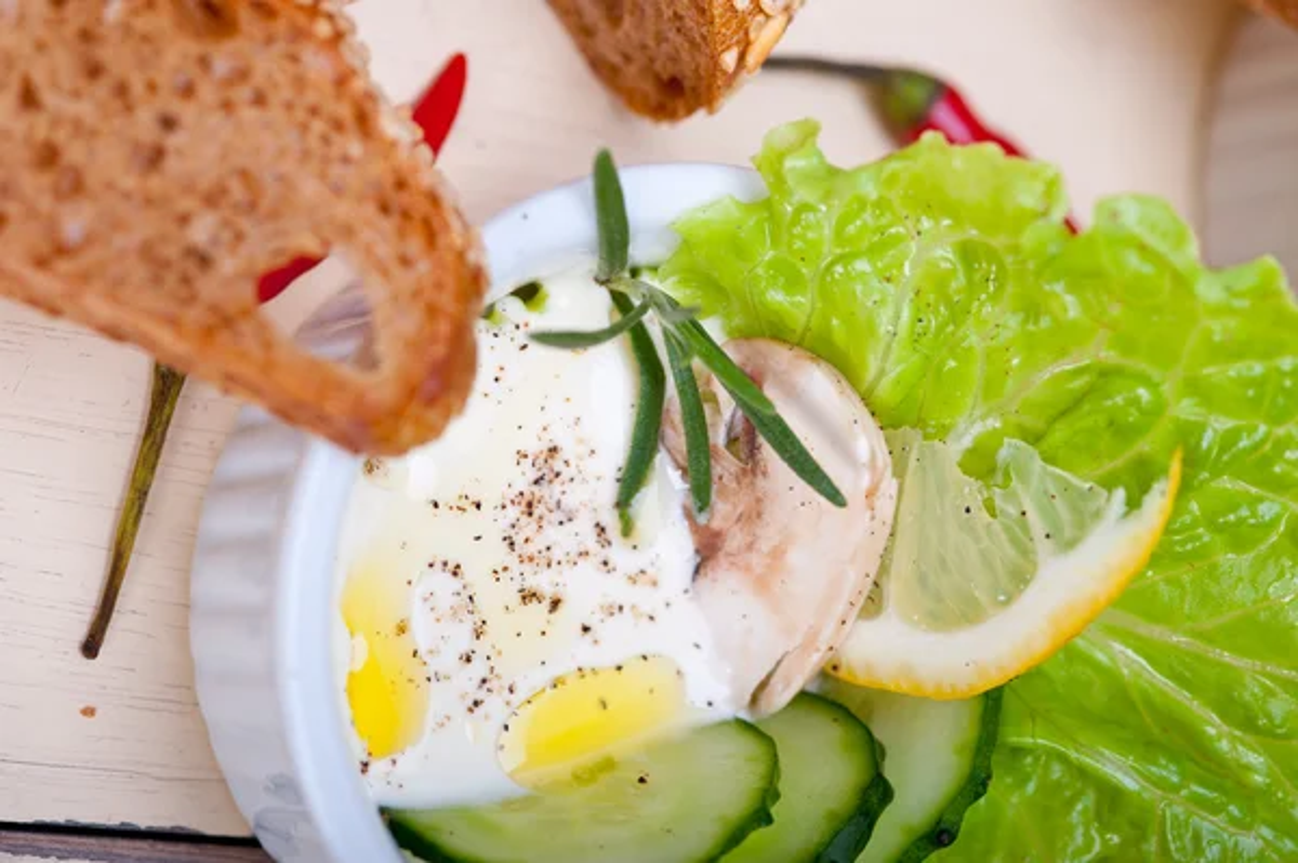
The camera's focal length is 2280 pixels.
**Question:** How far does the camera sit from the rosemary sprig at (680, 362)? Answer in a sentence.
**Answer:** It's 275mm away.

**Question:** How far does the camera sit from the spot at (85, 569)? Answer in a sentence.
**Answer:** It's 288mm away.

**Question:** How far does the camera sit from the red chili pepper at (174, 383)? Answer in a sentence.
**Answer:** It's 284mm away.

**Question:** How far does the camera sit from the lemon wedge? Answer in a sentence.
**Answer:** It's 288mm away.

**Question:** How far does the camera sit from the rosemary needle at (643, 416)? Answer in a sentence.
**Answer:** It's 275mm away.

